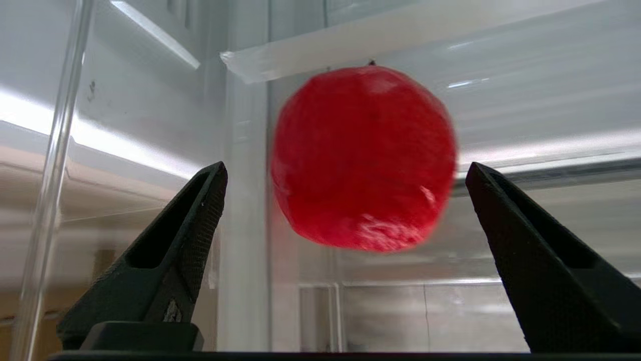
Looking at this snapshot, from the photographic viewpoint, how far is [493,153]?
21.5 cm

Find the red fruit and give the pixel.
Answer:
(362,158)

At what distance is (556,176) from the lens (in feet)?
0.68

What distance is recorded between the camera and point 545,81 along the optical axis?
194 mm
